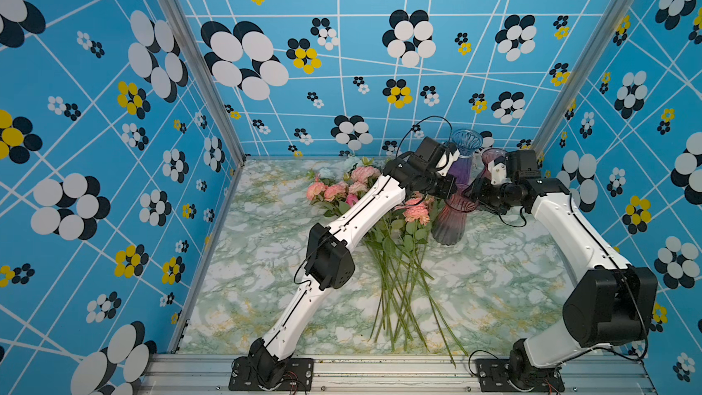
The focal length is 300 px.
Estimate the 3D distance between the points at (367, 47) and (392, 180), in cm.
50.1
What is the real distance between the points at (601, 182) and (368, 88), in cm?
77.6
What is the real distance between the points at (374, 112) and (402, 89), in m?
0.138
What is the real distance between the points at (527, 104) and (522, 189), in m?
0.596
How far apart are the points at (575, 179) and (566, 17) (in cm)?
49.9
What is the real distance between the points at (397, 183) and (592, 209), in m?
0.699
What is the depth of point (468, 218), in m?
1.054
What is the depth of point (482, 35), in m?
0.898
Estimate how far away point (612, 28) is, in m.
0.838
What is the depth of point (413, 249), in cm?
92.2
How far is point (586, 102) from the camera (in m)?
0.960
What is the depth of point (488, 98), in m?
1.066
